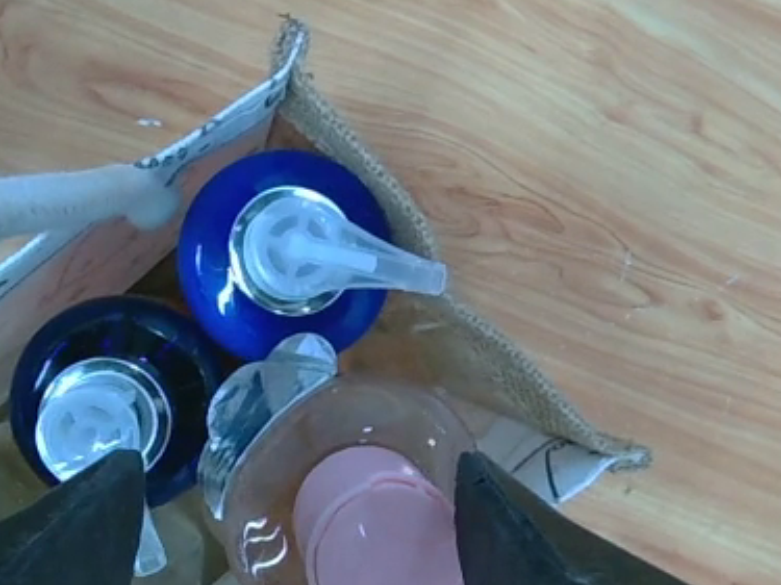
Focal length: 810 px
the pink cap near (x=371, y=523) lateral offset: 1.4 cm to the right
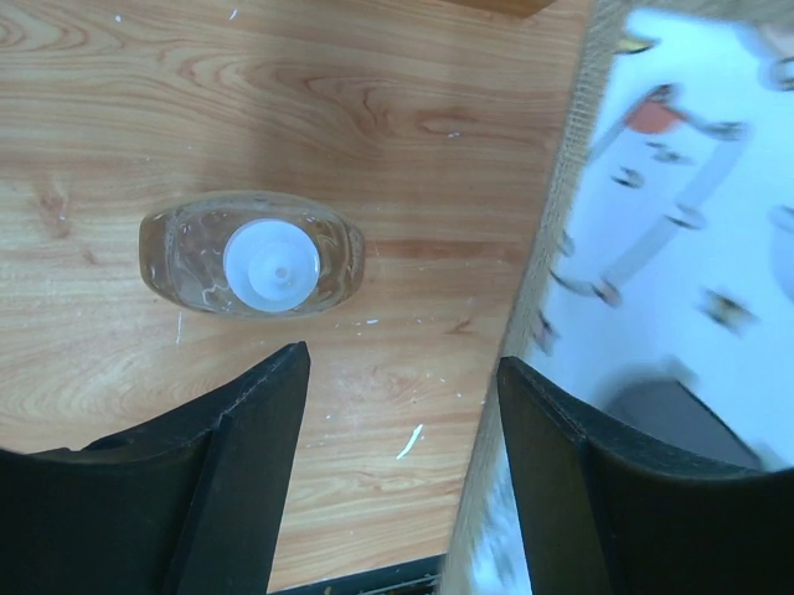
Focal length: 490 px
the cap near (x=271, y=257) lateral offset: 3.9 cm to the left
